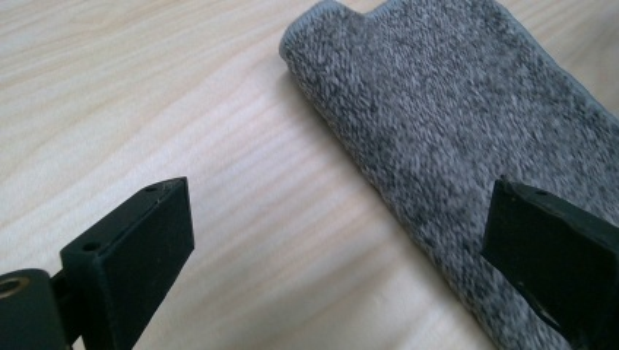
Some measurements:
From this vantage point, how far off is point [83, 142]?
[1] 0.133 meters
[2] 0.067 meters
1
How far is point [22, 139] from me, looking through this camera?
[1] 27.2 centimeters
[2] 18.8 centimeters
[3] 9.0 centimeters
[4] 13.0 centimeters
4
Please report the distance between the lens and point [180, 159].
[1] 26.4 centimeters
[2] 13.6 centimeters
2
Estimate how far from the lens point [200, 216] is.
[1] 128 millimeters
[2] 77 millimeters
1
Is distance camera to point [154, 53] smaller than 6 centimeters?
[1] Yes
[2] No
2
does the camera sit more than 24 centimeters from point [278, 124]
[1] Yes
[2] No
2
